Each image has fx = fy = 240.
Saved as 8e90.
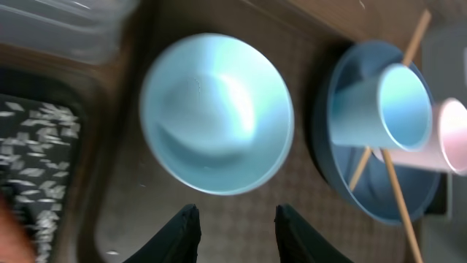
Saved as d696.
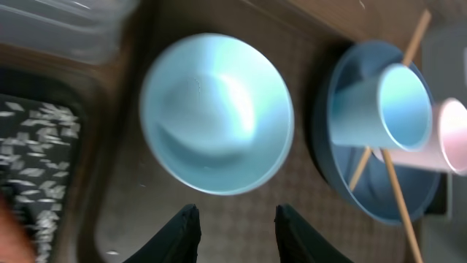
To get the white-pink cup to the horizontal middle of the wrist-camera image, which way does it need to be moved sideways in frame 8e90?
Left

